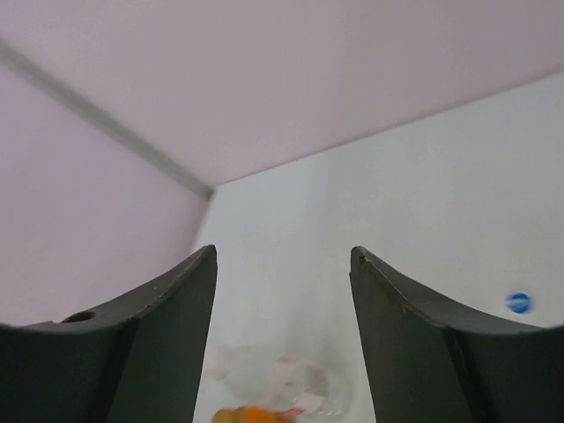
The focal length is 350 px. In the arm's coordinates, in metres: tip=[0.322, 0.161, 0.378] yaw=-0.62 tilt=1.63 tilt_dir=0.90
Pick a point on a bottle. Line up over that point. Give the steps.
Bottle: at (286, 383)
Going straight down, the gripper lands at: (512, 417)
Gap right in the image ≈ -0.183 m
Gap up in the image ≈ 0.036 m
Image right, in the arm's axes = (cos(yaw), sin(yaw)) = (cos(-0.62), sin(-0.62)) = (0.814, -0.581)
Image up, in the arm's axes = (-sin(yaw), cos(yaw)) = (0.581, 0.814)
Move = gap right * image right + gap up * image up = -0.183 * (0.814, -0.581) + 0.036 * (0.581, 0.814) = (-0.128, 0.136) m
Goal = tip + move = (0.322, 0.161) + (-0.128, 0.136) = (0.194, 0.297) m
Distance to move = sqrt((-0.128)^2 + 0.136^2) = 0.187 m
Lined up before moving (within 0.02 m)? 0.187 >= 0.02, so no
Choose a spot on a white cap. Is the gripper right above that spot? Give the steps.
White cap: at (218, 357)
Going straight down, the gripper lands at: (512, 417)
Gap right in the image ≈ -0.198 m
Gap up in the image ≈ 0.043 m
Image right, in the arm's axes = (cos(yaw), sin(yaw)) = (cos(-0.62), sin(-0.62)) = (0.814, -0.581)
Image up, in the arm's axes = (-sin(yaw), cos(yaw)) = (0.581, 0.814)
Move = gap right * image right + gap up * image up = -0.198 * (0.814, -0.581) + 0.043 * (0.581, 0.814) = (-0.136, 0.150) m
Goal = tip + move = (0.322, 0.161) + (-0.136, 0.150) = (0.186, 0.311) m
Distance to move = sqrt((-0.136)^2 + 0.150^2) = 0.202 m
Lined up (within 0.02 m)? 0.202 >= 0.02, so no
